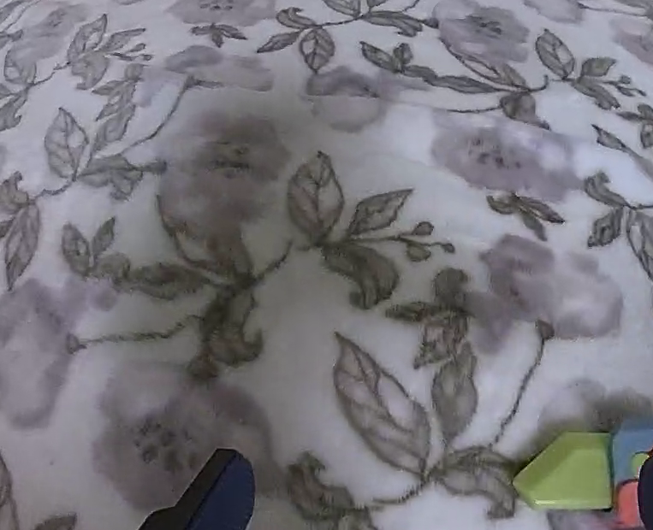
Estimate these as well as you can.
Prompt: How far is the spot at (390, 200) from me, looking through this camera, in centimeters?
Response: Around 23.3 cm.

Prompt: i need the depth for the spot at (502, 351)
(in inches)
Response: Estimated at 7.8 in.

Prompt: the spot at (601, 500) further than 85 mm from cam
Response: yes

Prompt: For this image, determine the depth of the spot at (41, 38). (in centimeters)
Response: The depth is 30.9 cm.

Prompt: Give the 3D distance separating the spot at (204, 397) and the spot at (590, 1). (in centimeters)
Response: Somewhere around 38.0 cm.

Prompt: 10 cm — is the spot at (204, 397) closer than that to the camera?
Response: no

